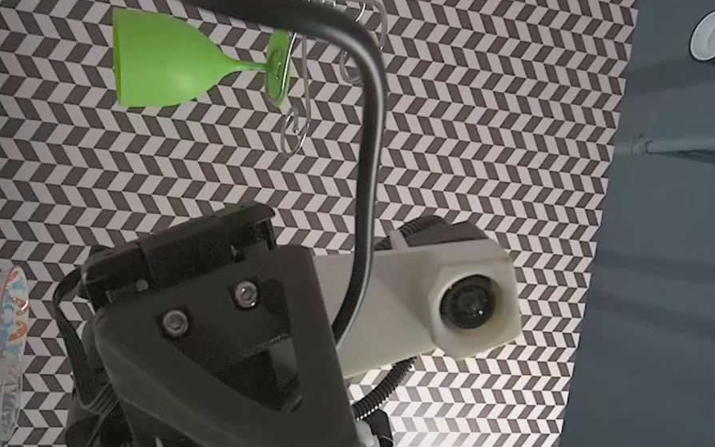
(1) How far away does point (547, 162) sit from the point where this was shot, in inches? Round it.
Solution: 38 inches
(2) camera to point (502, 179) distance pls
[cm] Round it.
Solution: 92 centimeters
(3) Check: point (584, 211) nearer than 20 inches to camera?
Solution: No
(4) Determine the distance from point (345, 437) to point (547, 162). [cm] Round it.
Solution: 91 centimeters
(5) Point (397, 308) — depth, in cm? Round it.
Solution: 20 centimeters
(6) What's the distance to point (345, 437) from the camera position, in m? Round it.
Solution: 0.11 meters
